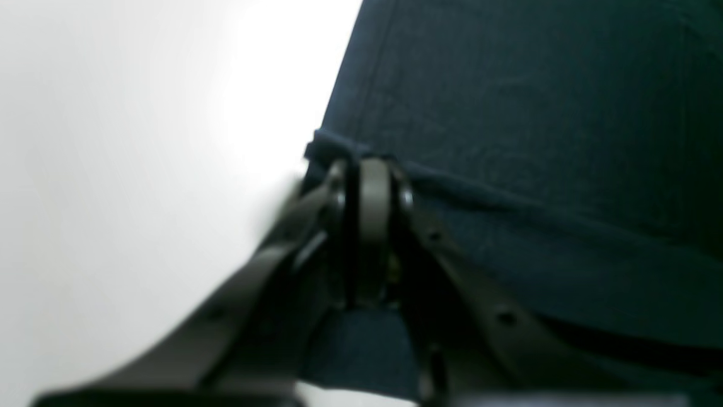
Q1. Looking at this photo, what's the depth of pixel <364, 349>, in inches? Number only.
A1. 6.9

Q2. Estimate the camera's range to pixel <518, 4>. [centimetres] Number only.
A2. 25.6

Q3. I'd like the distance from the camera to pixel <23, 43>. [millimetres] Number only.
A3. 154

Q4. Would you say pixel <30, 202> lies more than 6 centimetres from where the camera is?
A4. yes

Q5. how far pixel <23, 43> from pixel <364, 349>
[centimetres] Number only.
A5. 21.6

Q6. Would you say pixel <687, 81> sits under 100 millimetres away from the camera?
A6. no

